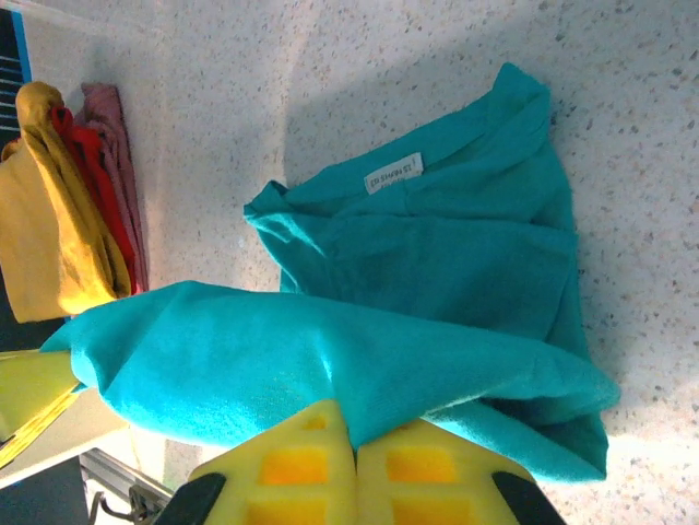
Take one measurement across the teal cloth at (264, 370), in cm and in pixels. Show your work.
True size ≈ 25.4 cm
Opposite edges: (44, 345), (599, 409)
Size in pixels = sqrt((599 - 44)^2 + (409 - 345)^2) = 559 px
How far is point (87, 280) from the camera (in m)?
0.436
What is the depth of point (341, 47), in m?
0.273
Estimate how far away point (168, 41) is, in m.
0.395
